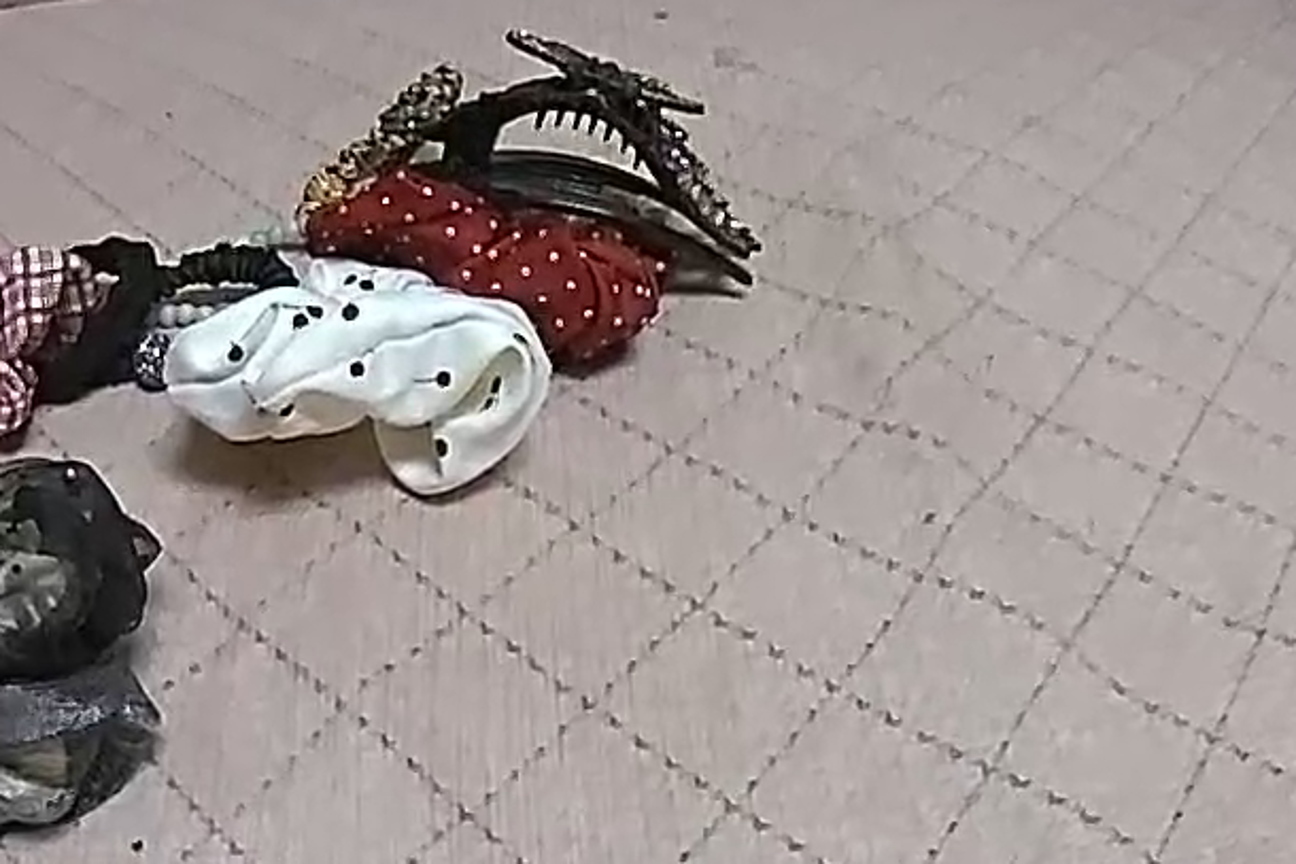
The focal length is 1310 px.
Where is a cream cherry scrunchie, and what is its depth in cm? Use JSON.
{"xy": [445, 372], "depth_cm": 26.1}
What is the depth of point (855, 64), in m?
0.450
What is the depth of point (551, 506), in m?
0.282
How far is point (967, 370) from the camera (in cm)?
31.4
